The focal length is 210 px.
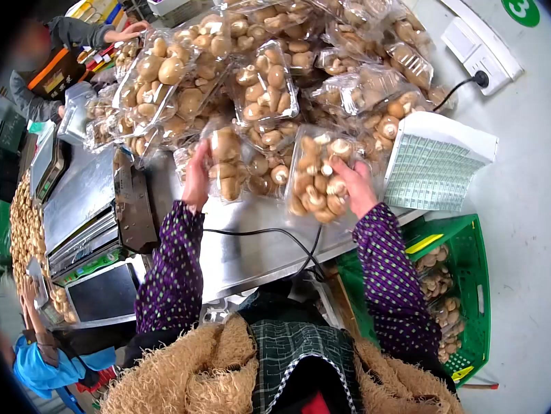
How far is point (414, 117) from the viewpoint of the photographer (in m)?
0.319

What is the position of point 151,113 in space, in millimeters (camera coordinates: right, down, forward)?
(-234, -174, 320)

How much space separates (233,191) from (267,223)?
14.0cm

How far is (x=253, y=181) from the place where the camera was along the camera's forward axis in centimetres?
49.4

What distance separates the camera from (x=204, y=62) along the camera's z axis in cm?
34.7

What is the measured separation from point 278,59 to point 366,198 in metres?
0.318

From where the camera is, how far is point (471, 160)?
1.104 feet

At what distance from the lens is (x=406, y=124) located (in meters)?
0.333

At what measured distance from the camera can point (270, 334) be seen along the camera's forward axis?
26.8 cm

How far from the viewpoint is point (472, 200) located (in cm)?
40.4

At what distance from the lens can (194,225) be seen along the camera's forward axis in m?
0.371

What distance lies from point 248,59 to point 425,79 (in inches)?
14.46

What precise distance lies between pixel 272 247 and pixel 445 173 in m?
0.489

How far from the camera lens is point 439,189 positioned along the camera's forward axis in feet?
1.442

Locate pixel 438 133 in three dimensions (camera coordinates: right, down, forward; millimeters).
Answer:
(327, -154, 315)

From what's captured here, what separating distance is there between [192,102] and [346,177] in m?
0.355

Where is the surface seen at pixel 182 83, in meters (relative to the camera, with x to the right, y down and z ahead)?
(-0.211, -0.273, 0.380)
